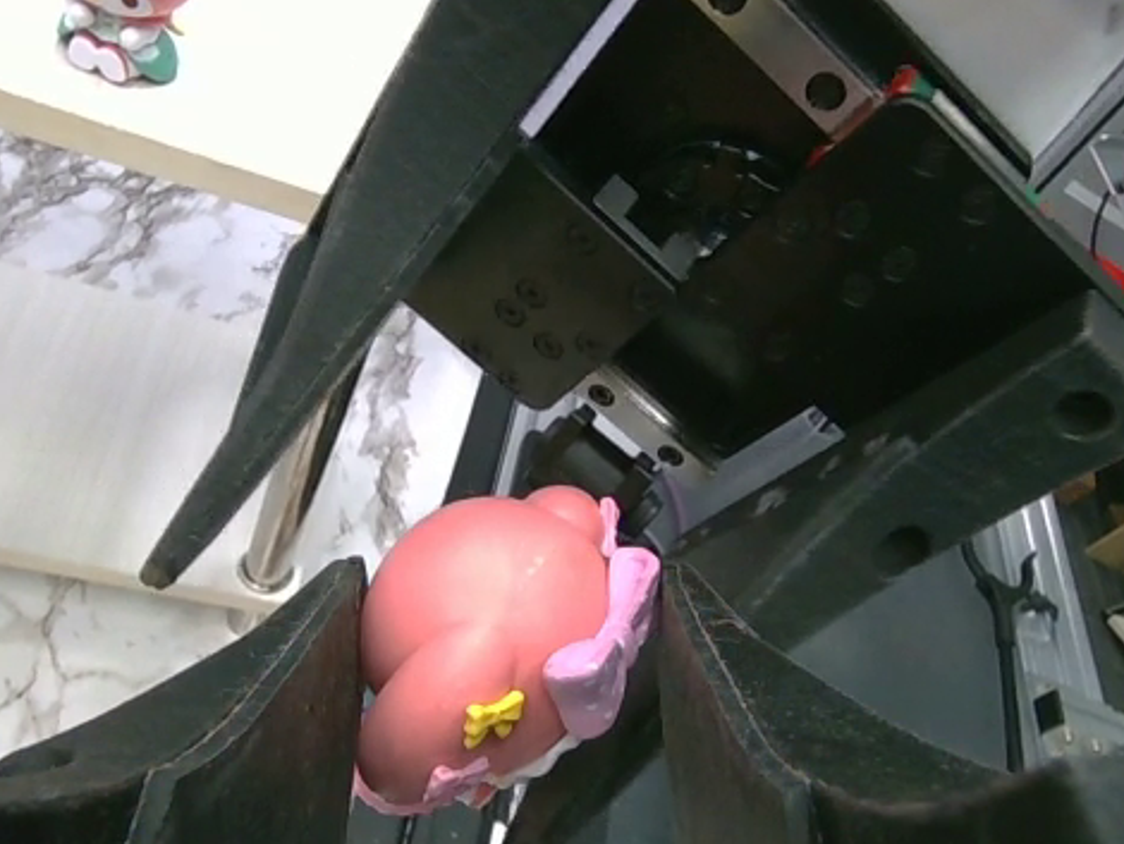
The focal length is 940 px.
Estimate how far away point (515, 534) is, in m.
0.13
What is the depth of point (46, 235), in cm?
69.0
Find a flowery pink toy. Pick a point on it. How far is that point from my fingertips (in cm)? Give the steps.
Where the fingertips would meet: at (513, 581), depth ≈ 14.9 cm
Flowery pink toy: at (508, 613), depth ≈ 12.6 cm
Ahead = object depth - fingertip depth = 12.6 - 14.9 = -2.3 cm
Right of the fingertips ≈ 0.0 cm
Down from the fingertips ≈ 0.1 cm
Total distance = √(ahead² + right² + down²) = √((-2.3)² + 0.0² + 0.1²) = 2.3 cm
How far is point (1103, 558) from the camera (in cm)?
228.0
